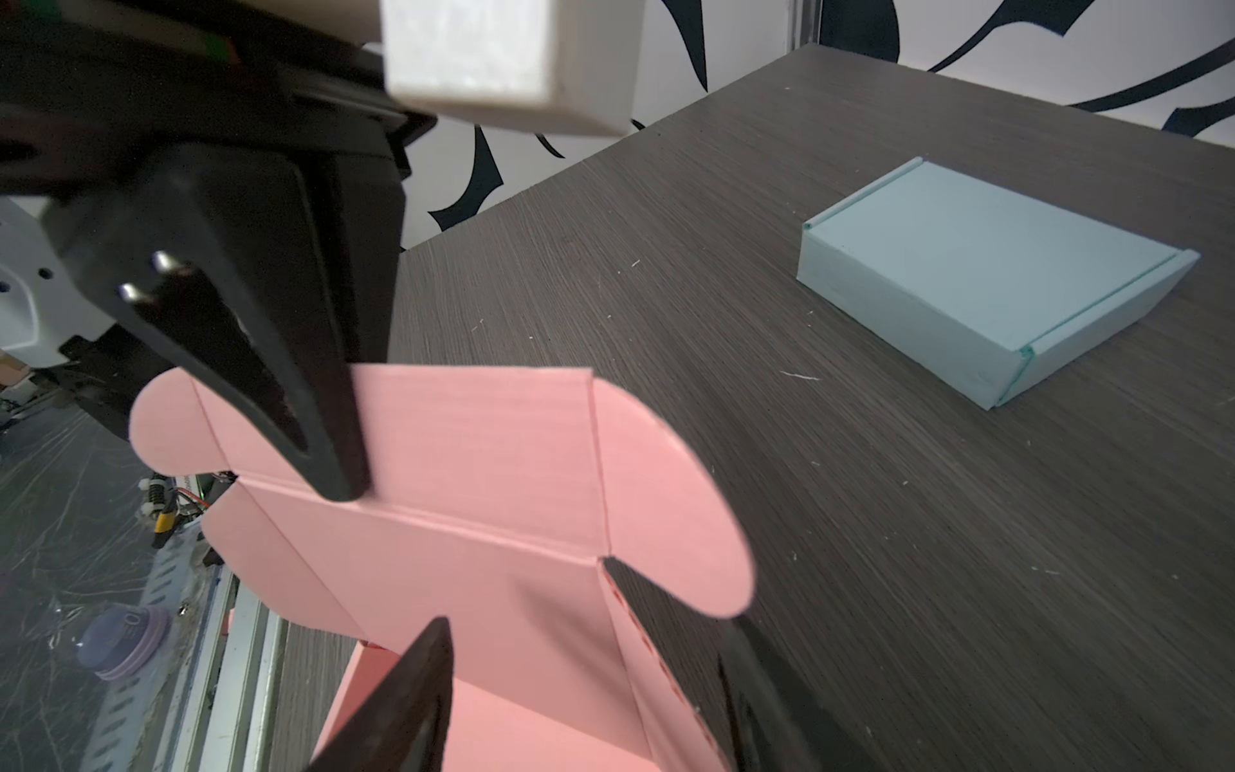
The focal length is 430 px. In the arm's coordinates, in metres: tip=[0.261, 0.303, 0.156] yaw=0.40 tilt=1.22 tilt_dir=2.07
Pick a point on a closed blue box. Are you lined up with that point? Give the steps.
Closed blue box: pixel (988, 282)
Where the gripper would land, going straight down: (606, 658)
Offset right in the picture ≈ 0.205 m
Offset up in the picture ≈ 0.172 m
Picture right, in the arm's axes = (cos(yaw), sin(yaw)) = (cos(0.40), sin(0.40)) = (0.921, 0.389)
Picture up, in the arm's axes = (-sin(yaw), cos(yaw)) = (-0.389, 0.921)
Move = offset right * picture right + offset up * picture up = 0.205 * (0.921, 0.389) + 0.172 * (-0.389, 0.921) = (0.122, 0.238) m
Goal = tip + move = (0.261, 0.303) + (0.122, 0.238) = (0.383, 0.541) m
Distance to move = sqrt(0.122^2 + 0.238^2) = 0.267 m
Lined up (within 0.02 m)? 0.267 >= 0.02, so no
